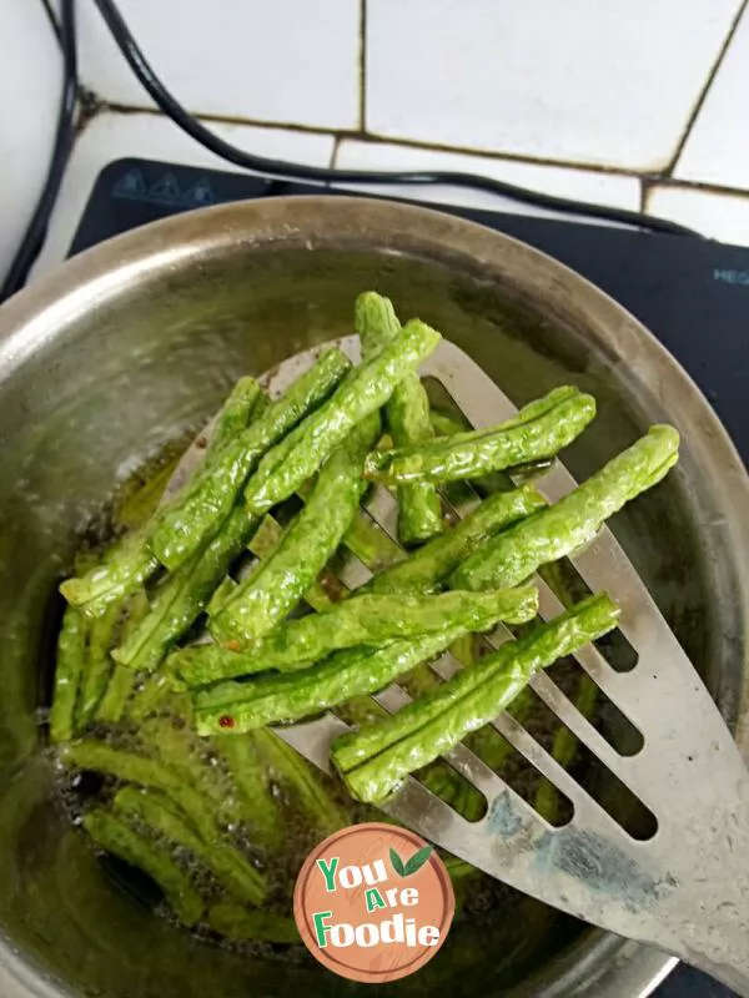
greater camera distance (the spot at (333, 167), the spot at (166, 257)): the spot at (333, 167)
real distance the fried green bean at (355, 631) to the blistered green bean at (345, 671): 11 mm
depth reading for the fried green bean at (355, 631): 291 mm
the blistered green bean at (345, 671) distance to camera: 298 mm
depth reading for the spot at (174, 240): 326 mm
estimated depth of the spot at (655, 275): 382 mm
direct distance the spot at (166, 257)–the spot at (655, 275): 127 mm
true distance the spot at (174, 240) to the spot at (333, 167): 91 mm
